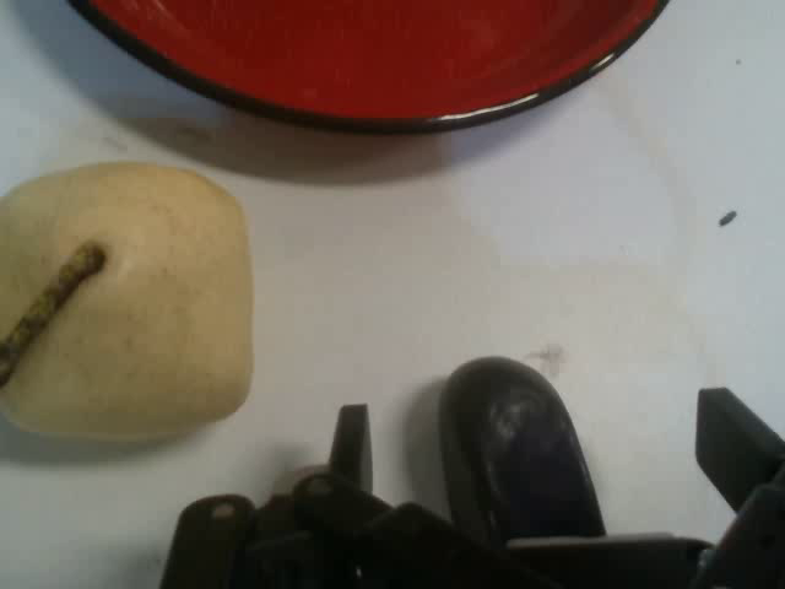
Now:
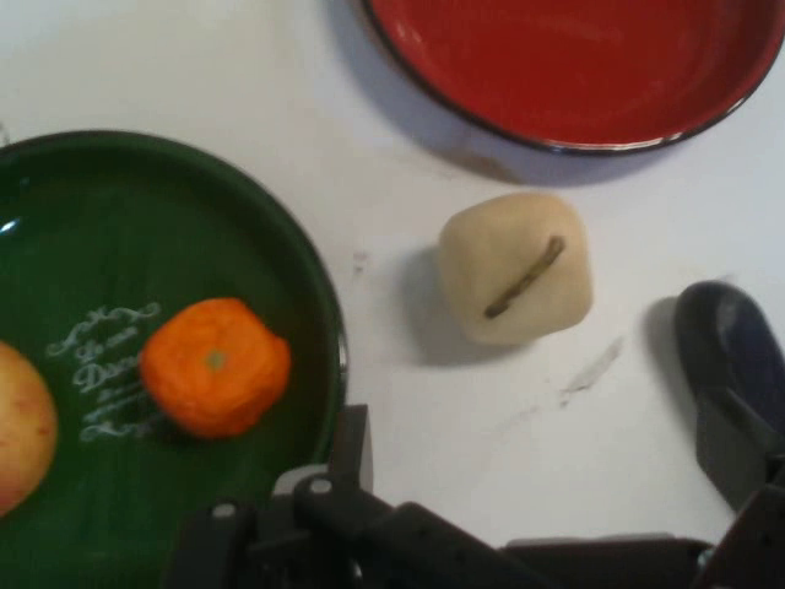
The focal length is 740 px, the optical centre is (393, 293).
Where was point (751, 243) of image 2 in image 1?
[598, 302]
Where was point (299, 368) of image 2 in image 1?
out of view
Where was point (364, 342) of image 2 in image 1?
out of view
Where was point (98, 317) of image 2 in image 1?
out of view
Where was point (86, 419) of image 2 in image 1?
out of view
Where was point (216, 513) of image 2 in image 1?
on the gripper
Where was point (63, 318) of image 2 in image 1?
out of view
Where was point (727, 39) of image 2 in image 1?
out of view
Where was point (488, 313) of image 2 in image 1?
out of view
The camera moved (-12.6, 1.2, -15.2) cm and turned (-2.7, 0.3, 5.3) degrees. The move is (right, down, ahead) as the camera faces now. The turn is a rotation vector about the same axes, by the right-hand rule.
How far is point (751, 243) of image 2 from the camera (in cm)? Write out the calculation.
Match in image 1: (598, 302)
Lens distortion: small
Corrected for the turn = (598, 302) rotated by (2.7, -0.3, -5.3) degrees = (592, 248)
Disparity in x = 592 − 751 = -159 px
Pixels from centre = 592 − 393 = 199 px
Depth = (focal length × move right − pixels from centre × move ahead) ÷ disparity = (740 × (-12.6) − 199 × (-15.2)) ÷ (-159) = (-9324 − (-3024.8)) ÷ (-159) = -6299.2 ÷ (-159) = 39.6 cm
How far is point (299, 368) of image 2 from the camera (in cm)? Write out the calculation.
Match in image 1: out of view, so can't triangulate
Depth ≈ 35.1 cm
